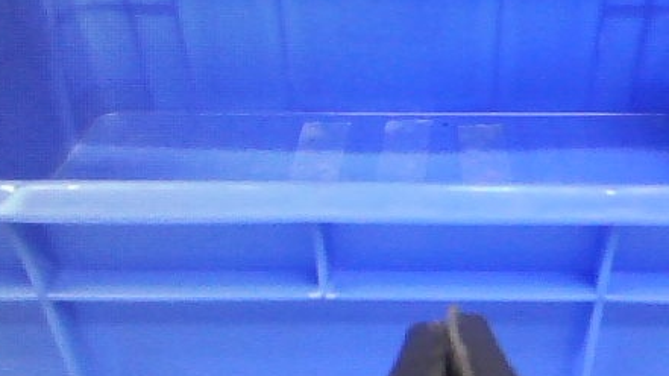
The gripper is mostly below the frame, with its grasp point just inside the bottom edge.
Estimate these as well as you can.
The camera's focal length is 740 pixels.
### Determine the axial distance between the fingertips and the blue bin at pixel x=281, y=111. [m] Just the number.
0.36

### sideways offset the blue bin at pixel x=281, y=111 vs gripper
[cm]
left 10

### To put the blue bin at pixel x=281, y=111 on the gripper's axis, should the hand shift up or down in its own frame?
down

